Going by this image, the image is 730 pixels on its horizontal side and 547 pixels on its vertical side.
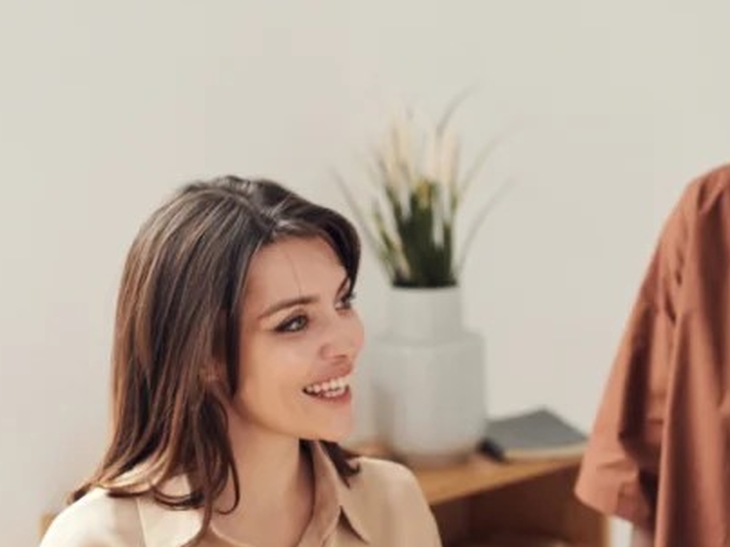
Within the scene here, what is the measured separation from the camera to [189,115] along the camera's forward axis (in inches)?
135

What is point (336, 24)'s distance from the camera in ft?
12.0

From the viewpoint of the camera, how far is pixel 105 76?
3.29m

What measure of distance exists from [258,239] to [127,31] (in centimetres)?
120

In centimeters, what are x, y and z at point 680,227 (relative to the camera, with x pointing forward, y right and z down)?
(258, 44, -6)

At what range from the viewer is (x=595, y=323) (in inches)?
169

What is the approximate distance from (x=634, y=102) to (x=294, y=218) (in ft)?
7.00

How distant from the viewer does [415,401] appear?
137 inches

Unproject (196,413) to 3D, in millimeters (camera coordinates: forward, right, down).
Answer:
(2188, -194, 163)

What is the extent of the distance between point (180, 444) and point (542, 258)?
2.06 meters

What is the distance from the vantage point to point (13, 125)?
3.15m

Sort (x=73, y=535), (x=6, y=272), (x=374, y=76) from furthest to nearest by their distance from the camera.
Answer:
1. (x=374, y=76)
2. (x=6, y=272)
3. (x=73, y=535)

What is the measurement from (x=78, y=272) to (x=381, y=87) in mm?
800

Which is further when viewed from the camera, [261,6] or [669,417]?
[261,6]

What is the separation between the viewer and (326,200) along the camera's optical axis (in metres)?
3.70

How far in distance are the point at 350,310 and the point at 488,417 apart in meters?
1.68

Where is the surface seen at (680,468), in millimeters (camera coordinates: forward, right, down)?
(2525, 430, 266)

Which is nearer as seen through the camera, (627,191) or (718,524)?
(718,524)

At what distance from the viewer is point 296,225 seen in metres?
2.23

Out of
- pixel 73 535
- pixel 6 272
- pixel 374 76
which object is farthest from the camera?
pixel 374 76

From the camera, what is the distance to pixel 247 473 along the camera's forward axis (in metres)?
2.24

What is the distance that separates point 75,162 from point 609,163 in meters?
1.43

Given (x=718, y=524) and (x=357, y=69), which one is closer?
(x=718, y=524)
